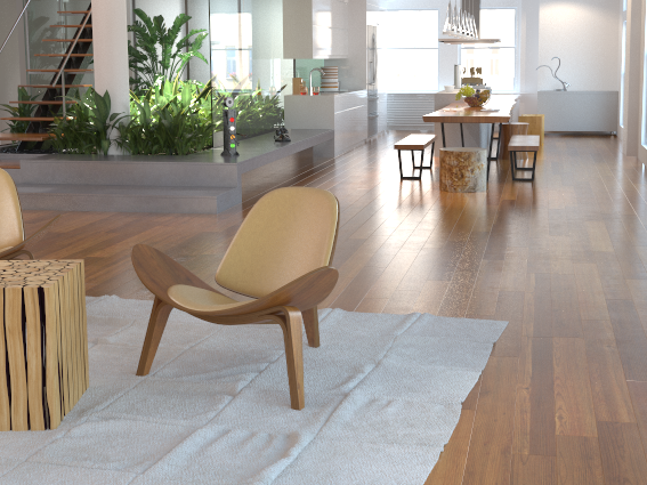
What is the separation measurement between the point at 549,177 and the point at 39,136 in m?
5.34

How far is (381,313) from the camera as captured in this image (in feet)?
17.0

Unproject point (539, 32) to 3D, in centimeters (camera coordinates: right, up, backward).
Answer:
(363, 354, -1680)

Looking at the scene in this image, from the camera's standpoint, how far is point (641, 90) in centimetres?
1248

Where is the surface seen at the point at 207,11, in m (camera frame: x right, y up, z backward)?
(-1.61, 3.19, -13.96)

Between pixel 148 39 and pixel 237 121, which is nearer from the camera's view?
pixel 237 121

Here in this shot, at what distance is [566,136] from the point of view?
646 inches

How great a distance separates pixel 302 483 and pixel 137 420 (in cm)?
82

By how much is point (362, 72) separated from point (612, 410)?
12208 mm

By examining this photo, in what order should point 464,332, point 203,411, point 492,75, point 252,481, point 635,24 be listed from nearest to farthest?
point 252,481
point 203,411
point 464,332
point 635,24
point 492,75

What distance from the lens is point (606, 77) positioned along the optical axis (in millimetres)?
16697

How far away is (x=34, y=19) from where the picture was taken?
1174 cm

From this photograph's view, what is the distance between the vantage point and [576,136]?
1639 cm

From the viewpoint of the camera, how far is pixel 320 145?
13.3 metres

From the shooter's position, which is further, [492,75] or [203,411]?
[492,75]

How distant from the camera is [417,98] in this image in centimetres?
1787

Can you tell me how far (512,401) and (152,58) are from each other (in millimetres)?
10430

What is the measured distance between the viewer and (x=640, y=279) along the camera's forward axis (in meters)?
5.90

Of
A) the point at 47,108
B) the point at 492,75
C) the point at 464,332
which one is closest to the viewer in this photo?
the point at 464,332

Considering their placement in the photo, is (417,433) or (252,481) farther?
(417,433)

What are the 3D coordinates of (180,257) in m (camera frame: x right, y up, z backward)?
(-0.94, -0.10, -6.72)

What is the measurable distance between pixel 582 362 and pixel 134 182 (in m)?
5.82

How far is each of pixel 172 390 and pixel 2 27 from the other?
1088 centimetres
